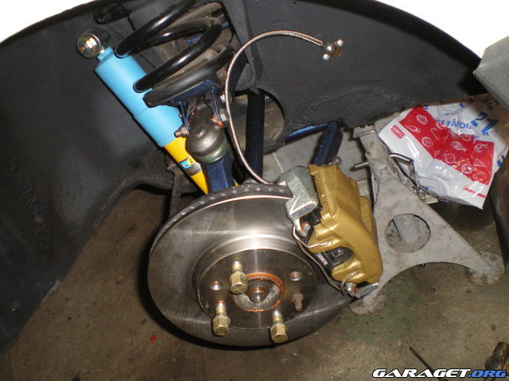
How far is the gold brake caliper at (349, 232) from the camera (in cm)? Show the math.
Edges: (337, 165), (337, 281)
True span ≈ 15.0 cm
Apparent span = 281 − 165 = 116 px
Focal length ≈ 560 px
Distance = focal length × true span ÷ apparent span = 560 × 15.0 ÷ 116 = 72.4 cm
